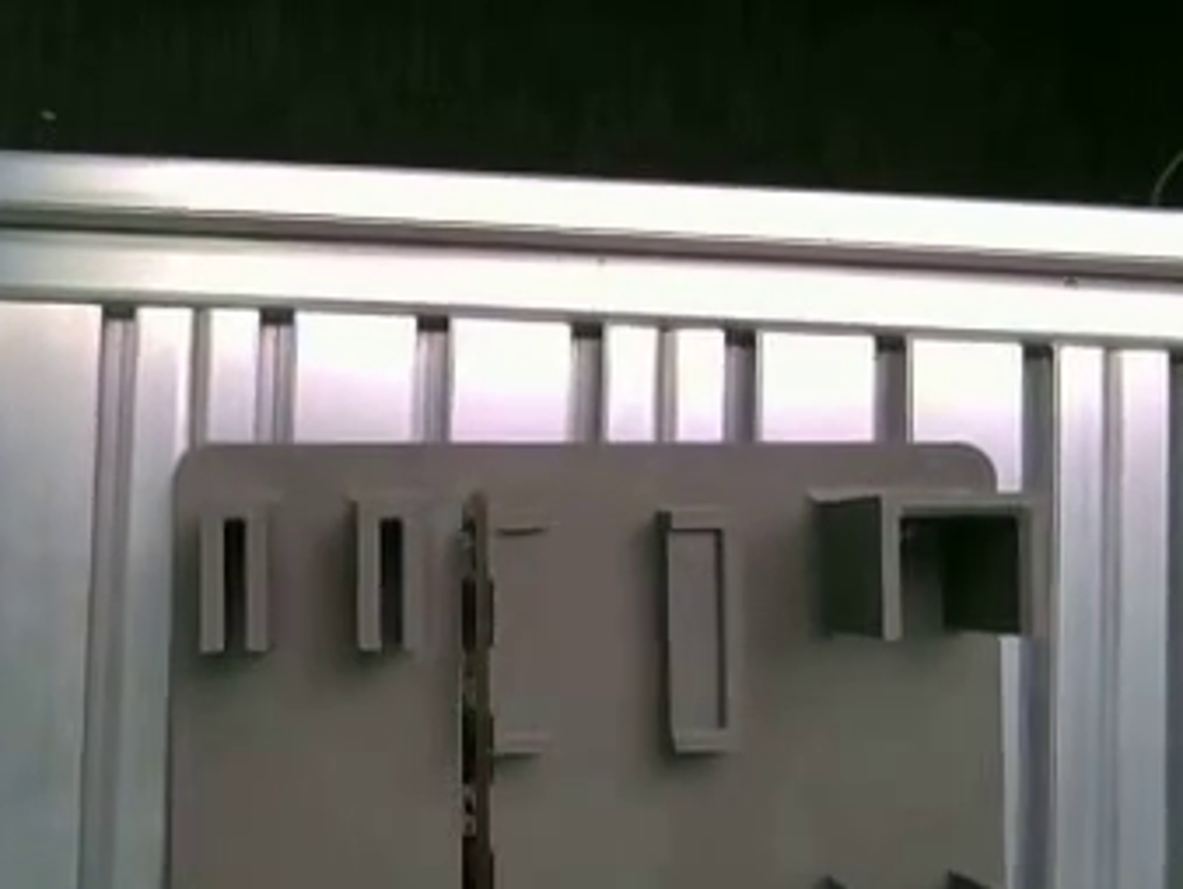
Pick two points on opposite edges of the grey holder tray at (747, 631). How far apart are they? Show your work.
True span ≈ 20.6 cm
Opposite edges: (172, 807), (1001, 828)
Apparent span = √((1001 − 172)² + (828 − 807)²) = 829 px
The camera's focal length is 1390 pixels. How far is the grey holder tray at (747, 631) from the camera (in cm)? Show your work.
Depth = focal length × true span / apparent span = 1390 × 20.6 / 829 = 34.5 cm
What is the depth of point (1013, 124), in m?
1.191
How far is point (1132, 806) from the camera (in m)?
0.355
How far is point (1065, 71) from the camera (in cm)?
119.7
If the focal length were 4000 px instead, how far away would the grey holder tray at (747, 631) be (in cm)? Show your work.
Depth = focal length × true span / apparent span = 4000 × 20.6 / 829 = 99.4 cm
